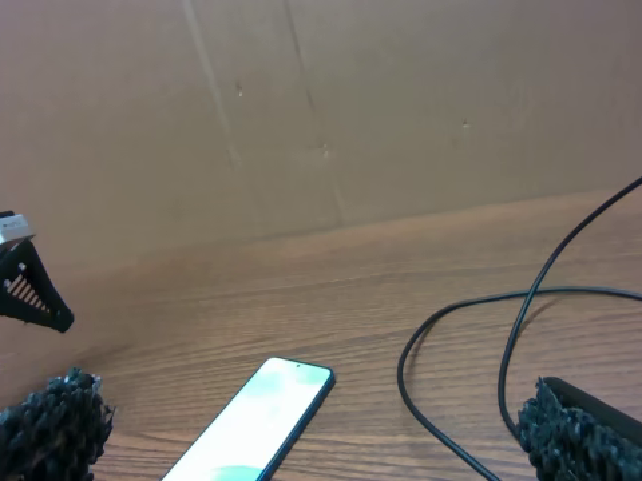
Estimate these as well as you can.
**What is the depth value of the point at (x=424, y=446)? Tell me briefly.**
The camera sees the point at (x=424, y=446) at a depth of 0.29 m.

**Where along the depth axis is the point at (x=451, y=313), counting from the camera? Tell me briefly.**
Looking through the camera, the point at (x=451, y=313) is about 0.41 m away.

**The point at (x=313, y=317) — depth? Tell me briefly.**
The point at (x=313, y=317) sits 0.46 m from the camera.

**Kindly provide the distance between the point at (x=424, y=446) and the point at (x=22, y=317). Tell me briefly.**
The distance of the point at (x=424, y=446) from the point at (x=22, y=317) is about 0.33 m.

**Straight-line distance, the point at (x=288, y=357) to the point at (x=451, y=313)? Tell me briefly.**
The distance from the point at (x=288, y=357) to the point at (x=451, y=313) is 0.16 m.

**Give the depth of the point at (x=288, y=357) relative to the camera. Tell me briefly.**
The camera is separated from the point at (x=288, y=357) by 0.41 m.

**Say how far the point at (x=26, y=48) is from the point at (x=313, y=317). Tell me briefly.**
Straight-line distance, the point at (x=26, y=48) to the point at (x=313, y=317): 0.61 m.

